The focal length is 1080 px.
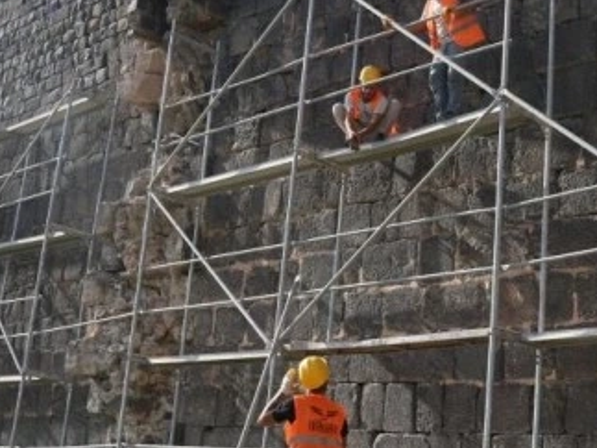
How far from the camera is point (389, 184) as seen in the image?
741cm

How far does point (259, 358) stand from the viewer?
23.8 ft

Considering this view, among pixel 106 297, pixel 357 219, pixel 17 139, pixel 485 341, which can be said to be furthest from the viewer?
pixel 17 139

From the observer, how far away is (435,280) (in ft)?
22.6

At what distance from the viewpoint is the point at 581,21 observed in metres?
6.57

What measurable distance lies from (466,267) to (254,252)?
204cm

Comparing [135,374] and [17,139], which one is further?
[17,139]

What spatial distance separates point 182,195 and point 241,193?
0.45 m

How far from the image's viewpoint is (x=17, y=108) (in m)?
12.3

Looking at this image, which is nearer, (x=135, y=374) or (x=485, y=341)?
(x=485, y=341)

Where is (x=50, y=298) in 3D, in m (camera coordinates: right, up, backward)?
(-2.30, -0.71, -10.46)

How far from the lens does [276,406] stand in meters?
5.27

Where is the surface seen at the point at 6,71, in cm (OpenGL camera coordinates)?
(-326, 171, -1269)

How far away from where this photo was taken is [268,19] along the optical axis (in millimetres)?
8999

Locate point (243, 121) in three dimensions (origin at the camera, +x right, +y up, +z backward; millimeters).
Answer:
(-411, 775, -8308)

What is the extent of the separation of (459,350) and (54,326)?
16.2ft

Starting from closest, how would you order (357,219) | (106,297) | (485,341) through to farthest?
(485,341) → (357,219) → (106,297)

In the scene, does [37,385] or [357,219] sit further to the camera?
[37,385]

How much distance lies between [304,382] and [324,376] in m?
0.10

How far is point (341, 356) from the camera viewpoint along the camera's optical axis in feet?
24.1

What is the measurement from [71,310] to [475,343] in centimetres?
492

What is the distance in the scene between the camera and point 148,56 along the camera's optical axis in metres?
9.64

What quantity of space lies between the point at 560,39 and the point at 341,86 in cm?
194
